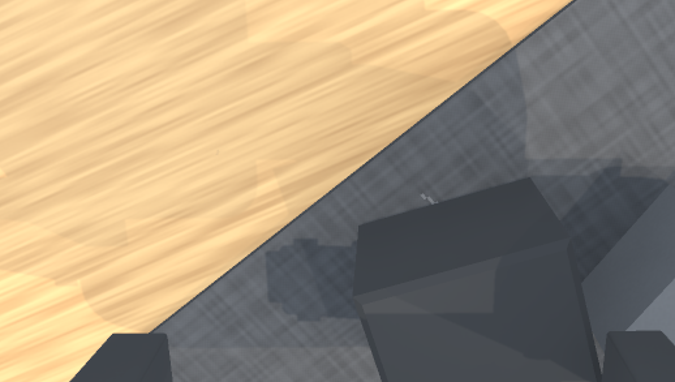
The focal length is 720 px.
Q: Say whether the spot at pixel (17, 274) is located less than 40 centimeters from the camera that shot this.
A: Yes.
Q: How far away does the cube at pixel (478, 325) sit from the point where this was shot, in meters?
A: 0.122 meters.
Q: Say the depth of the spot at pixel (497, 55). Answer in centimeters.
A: 14.8 centimeters.
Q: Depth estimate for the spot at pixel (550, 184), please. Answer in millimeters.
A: 153 millimeters.
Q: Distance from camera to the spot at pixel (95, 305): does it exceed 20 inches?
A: No.
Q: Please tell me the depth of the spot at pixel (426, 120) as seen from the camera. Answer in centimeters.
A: 15.0 centimeters.
